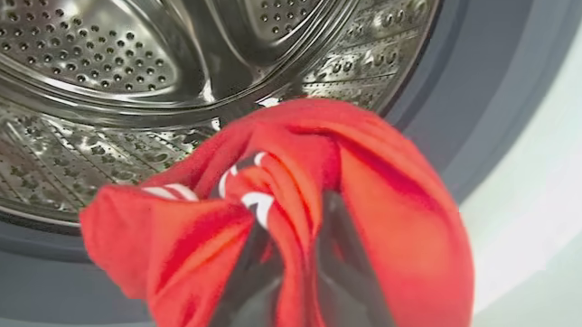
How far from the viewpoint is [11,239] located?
0.24 meters

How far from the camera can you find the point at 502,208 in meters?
0.25

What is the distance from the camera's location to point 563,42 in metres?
0.18

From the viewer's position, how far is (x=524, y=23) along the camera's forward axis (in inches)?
7.76

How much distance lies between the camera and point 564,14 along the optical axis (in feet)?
0.57

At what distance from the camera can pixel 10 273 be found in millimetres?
218

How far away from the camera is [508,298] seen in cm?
30.0

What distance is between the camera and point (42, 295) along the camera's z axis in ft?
0.72

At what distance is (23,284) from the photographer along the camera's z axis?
21.7cm
